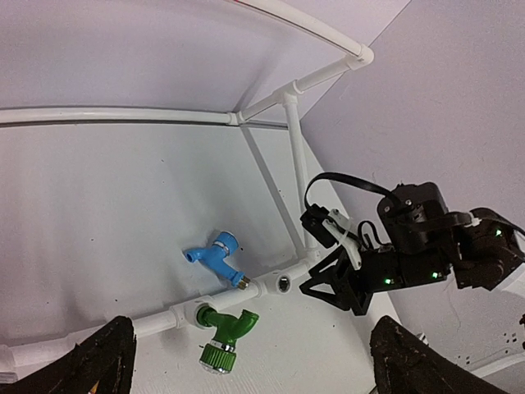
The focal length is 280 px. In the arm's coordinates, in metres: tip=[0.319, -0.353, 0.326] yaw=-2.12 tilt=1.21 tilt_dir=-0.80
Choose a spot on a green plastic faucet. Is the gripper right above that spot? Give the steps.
Green plastic faucet: pixel (217, 359)
Spot straight below the gripper: (124, 359)
Offset right in the image ≈ 0.082 m
Offset up in the image ≈ 0.010 m
Image right, in the arm's axes = (cos(yaw), sin(yaw)) = (cos(-2.12), sin(-2.12)) = (-0.522, -0.853)
Image up, in the arm's axes = (-sin(yaw), cos(yaw)) = (0.853, -0.522)
Move = offset right × image right + offset up × image up = 0.082 × (-0.522, -0.853) + 0.010 × (0.853, -0.522) = (-0.034, -0.075) m
Target = tip + move = (0.319, -0.353) + (-0.034, -0.075) = (0.285, -0.428) m
Length of the move = √((-0.034)² + (-0.075)²) = 0.082 m
Lined up (within 0.02 m)? 0.082 ≥ 0.02, so no
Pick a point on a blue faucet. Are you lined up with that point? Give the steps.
Blue faucet: pixel (212, 256)
Spot straight below the gripper: (124, 359)
Offset right in the image ≈ 0.104 m
Offset up in the image ≈ 0.179 m
Image right, in the arm's axes = (cos(yaw), sin(yaw)) = (cos(-2.12), sin(-2.12)) = (-0.522, -0.853)
Image up, in the arm's axes = (-sin(yaw), cos(yaw)) = (0.853, -0.522)
Move = offset right × image right + offset up × image up = 0.104 × (-0.522, -0.853) + 0.179 × (0.853, -0.522) = (0.098, -0.182) m
Target = tip + move = (0.319, -0.353) + (0.098, -0.182) = (0.417, -0.535) m
Length of the move = √(0.098² + (-0.182)²) = 0.207 m
Lined up (within 0.02 m)? 0.207 ≥ 0.02, so no
